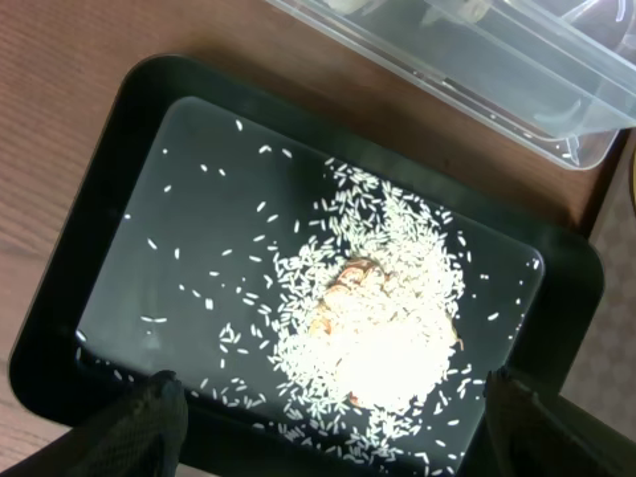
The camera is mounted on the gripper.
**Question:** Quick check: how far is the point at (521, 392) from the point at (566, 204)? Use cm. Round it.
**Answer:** 23 centimetres

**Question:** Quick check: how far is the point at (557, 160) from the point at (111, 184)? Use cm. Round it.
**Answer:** 26 centimetres

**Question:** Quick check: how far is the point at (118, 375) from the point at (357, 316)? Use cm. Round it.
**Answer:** 14 centimetres

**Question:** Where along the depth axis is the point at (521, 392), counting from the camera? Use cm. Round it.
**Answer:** 8 centimetres

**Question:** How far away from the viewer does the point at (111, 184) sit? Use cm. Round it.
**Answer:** 23 centimetres

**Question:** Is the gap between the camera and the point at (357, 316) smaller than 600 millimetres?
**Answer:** Yes

